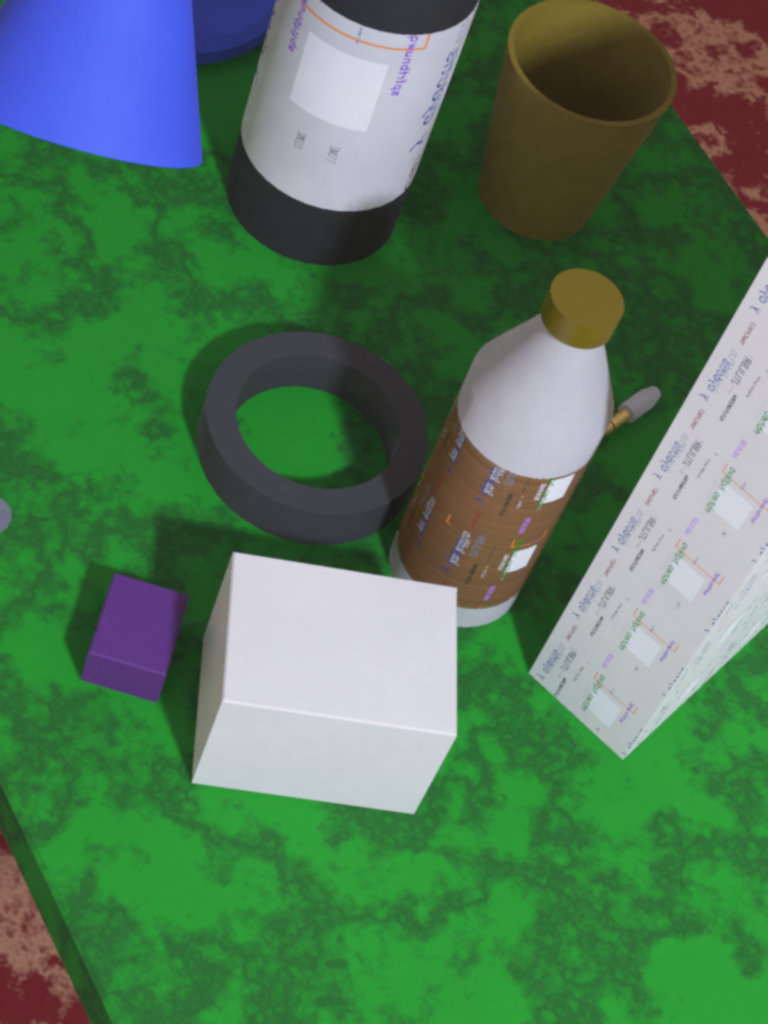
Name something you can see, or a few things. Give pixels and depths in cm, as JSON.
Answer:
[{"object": "box", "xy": [326, 684], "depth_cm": 90.1}]

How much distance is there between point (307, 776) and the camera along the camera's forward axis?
931 mm

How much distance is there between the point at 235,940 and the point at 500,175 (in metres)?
0.432

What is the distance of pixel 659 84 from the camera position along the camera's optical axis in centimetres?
112.8

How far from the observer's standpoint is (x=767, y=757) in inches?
40.05

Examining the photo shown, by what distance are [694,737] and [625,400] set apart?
0.619 feet

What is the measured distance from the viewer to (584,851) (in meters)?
0.966

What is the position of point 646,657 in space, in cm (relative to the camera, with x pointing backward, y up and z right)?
(-94.9, -6.1, 10.9)

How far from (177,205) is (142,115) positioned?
25.9cm

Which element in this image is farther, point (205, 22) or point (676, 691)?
point (205, 22)

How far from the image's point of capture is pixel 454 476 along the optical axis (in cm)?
94.8

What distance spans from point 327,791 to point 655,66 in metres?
0.418

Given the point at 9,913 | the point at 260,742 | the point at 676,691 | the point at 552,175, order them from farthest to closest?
the point at 9,913 > the point at 552,175 > the point at 676,691 > the point at 260,742

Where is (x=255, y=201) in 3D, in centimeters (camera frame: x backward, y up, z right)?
(-110.5, 15.1, -6.2)

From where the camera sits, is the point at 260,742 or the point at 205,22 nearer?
the point at 260,742

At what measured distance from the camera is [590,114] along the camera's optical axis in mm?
1173

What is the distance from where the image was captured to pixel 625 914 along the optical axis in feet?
3.127

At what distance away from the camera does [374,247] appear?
3.704 ft
